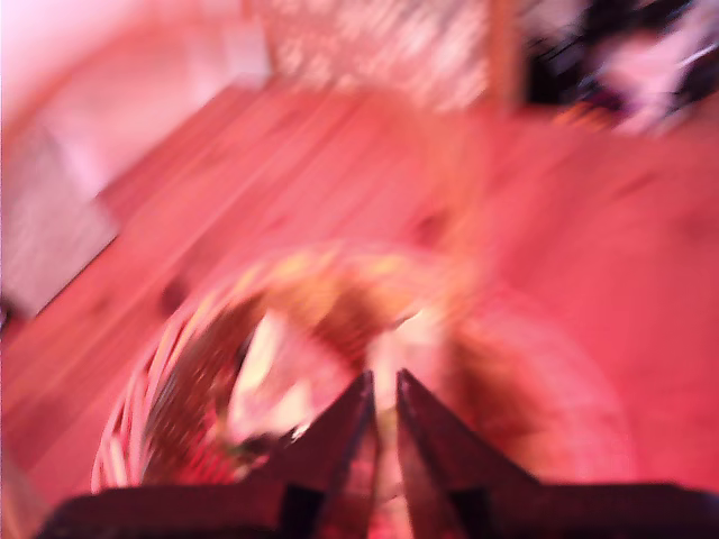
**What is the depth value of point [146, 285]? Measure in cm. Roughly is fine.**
roughly 47 cm

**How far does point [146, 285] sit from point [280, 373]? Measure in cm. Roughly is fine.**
roughly 29 cm

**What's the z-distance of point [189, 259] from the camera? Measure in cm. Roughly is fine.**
roughly 47 cm

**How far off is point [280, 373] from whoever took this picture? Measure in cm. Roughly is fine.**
roughly 23 cm

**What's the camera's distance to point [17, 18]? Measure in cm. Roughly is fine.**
roughly 49 cm

